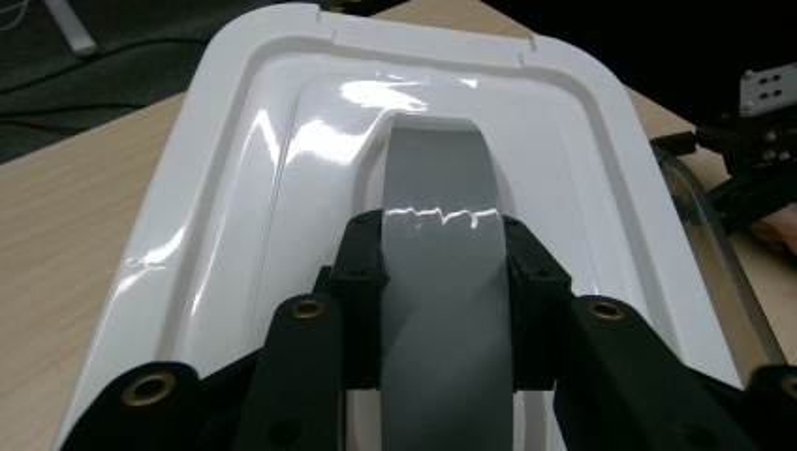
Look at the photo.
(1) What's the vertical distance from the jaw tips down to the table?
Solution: I'd estimate 7.4 inches.
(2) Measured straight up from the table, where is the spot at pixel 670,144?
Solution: It's 1.0 inches up.
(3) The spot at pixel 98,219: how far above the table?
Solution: It's 0.0 inches up.
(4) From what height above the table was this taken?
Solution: It's 11.2 inches up.
